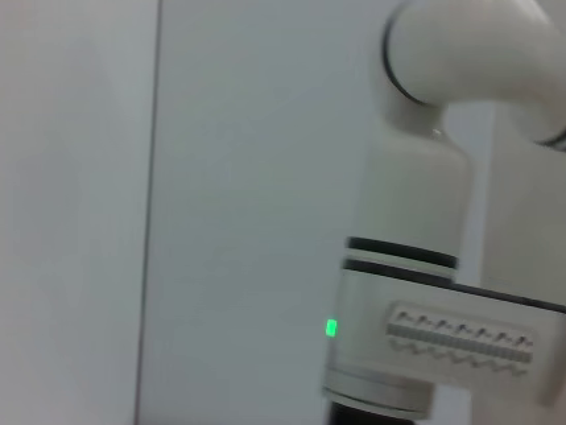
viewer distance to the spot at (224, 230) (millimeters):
946
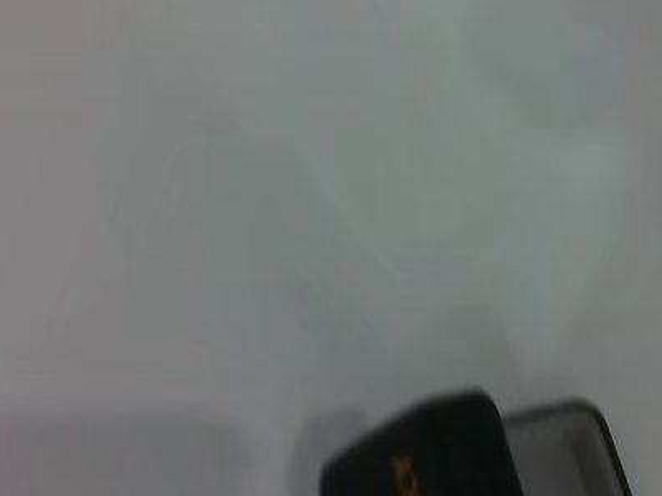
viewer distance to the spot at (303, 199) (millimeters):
303
